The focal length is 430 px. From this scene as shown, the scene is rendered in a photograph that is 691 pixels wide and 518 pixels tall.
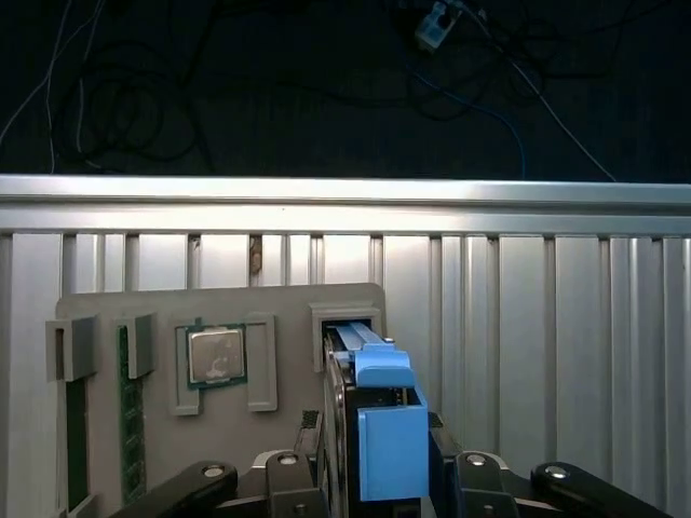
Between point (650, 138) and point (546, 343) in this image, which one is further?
point (650, 138)

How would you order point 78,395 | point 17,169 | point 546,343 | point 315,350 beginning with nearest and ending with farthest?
point 315,350 → point 78,395 → point 546,343 → point 17,169

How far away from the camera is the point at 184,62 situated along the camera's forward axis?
110.1 cm

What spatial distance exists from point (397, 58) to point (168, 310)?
1.081m

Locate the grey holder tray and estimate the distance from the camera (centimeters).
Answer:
(292, 307), 27.3 centimeters

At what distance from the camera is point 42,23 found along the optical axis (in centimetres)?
109.3

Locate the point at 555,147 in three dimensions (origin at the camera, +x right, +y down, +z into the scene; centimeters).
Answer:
(57.9, -32.5, 117.0)

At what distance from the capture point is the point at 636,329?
0.968ft

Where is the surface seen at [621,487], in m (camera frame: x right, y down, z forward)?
(0.190, 0.153, 0.290)

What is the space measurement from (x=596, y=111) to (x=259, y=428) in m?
1.292

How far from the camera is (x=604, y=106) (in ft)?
3.860

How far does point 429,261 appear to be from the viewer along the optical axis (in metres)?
0.288

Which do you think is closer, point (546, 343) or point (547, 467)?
point (547, 467)

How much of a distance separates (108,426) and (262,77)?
1038 millimetres

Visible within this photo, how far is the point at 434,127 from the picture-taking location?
114.9cm

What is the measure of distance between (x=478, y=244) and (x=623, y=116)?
1191mm

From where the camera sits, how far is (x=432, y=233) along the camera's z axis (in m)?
0.289

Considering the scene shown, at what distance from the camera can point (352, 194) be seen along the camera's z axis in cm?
28.5
